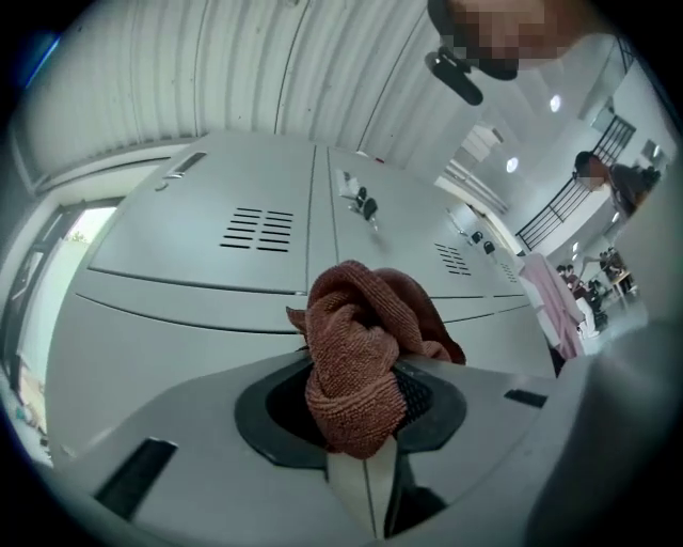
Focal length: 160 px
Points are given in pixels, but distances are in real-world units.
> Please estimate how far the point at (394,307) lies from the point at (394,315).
0.5 centimetres
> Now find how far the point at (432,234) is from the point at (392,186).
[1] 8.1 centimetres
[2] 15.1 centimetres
[2]
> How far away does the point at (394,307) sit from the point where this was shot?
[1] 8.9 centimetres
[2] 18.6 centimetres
[1]
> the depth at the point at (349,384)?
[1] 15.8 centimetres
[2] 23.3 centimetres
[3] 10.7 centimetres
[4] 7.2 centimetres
[4]
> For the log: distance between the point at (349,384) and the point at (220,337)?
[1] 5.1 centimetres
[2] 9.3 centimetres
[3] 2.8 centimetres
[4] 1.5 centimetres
[2]
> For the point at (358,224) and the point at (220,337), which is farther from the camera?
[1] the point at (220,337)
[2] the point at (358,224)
[2]
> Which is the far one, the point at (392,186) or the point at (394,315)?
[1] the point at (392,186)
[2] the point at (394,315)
[1]
